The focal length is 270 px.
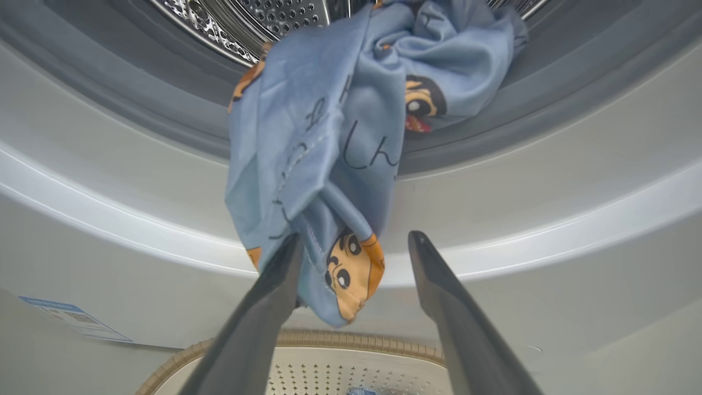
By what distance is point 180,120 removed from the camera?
139 mm

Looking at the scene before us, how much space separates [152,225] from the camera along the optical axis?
0.655 ft

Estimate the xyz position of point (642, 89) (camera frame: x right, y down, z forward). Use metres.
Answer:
(0.119, -0.049, 0.103)

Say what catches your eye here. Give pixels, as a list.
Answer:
- steel drum (263, 16)
- blue label (71, 319)
- clothes (318, 142)
- washing machine (548, 164)

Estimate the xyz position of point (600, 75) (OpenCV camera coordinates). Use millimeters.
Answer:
(99, -54, 102)

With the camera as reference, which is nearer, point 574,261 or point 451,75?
point 451,75

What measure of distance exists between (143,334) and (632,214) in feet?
1.320

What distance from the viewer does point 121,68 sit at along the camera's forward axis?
0.412ft

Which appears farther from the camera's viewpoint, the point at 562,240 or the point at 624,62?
the point at 562,240

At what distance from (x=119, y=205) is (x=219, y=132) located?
0.118 meters

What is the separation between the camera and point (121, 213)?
19.4cm

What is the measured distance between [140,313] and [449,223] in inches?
11.27

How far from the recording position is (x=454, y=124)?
0.128 m

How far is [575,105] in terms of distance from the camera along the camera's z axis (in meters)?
0.112

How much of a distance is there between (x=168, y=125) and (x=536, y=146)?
0.188m

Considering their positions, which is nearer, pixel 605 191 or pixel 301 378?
pixel 605 191

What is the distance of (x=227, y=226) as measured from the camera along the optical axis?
0.198 m

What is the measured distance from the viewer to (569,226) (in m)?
0.148
